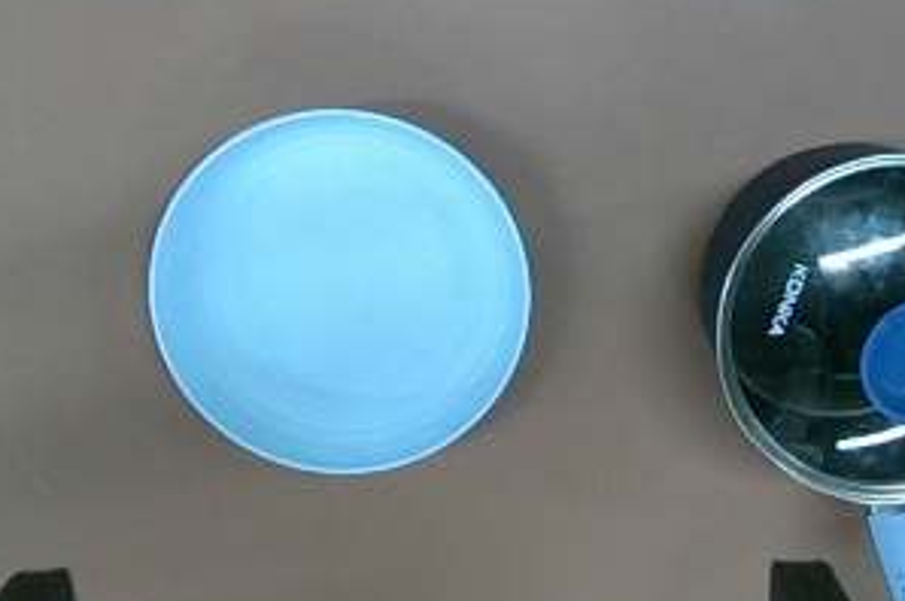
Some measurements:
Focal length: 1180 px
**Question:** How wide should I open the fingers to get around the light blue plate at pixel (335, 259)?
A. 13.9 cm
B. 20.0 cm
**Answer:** B

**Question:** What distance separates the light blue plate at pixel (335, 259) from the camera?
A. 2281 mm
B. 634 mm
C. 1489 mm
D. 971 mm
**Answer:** B

